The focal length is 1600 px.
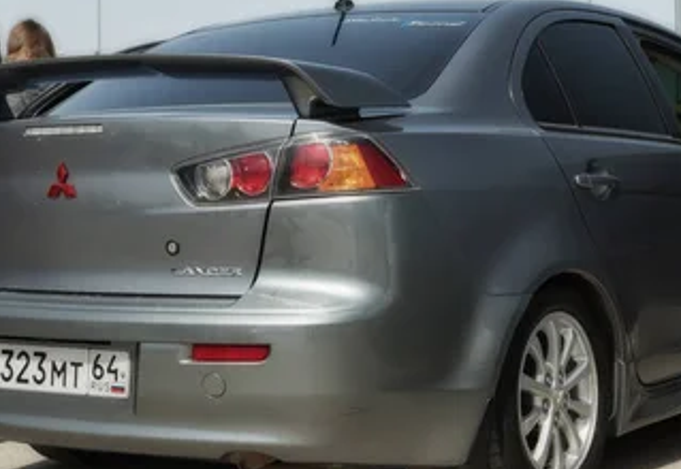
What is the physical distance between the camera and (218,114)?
406 centimetres

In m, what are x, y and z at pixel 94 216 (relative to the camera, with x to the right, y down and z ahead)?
(-0.63, -0.05, 4.15)

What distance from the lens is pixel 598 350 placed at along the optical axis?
4.77 meters

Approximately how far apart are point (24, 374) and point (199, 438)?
22.6 inches

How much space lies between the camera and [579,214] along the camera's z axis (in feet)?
15.2

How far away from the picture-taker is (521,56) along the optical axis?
4728 mm

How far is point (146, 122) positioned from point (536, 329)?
121 centimetres

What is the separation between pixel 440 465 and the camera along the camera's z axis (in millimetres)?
4124

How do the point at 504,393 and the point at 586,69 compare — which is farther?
the point at 586,69

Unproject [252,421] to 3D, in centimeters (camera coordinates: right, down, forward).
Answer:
(-21, 45, 391)

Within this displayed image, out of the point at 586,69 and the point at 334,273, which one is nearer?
the point at 334,273

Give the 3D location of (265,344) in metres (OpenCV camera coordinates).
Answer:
(-0.18, 0.26, 3.87)

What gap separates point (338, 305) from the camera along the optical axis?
3.89 metres

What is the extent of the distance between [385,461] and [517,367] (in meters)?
0.53

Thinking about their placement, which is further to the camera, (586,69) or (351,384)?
(586,69)

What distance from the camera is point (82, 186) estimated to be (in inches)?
165

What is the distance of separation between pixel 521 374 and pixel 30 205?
1.41 meters

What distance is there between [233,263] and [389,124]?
538mm

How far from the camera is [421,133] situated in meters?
4.14

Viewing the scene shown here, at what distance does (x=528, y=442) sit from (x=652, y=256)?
834mm

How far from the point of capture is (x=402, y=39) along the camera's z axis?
4.75 metres
